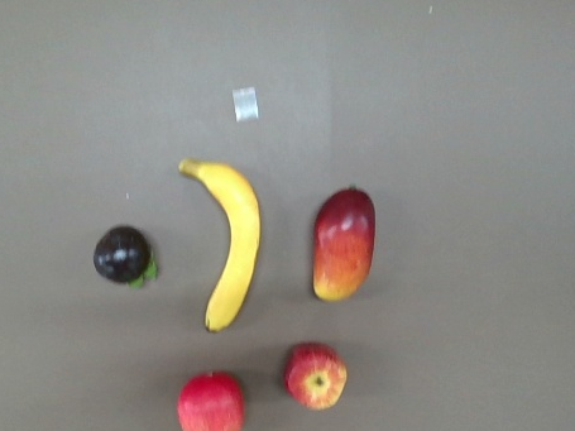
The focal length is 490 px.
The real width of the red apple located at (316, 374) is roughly 2.4 inches.
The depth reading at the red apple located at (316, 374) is 20.1 inches.
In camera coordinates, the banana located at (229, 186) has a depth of 20.0 inches.
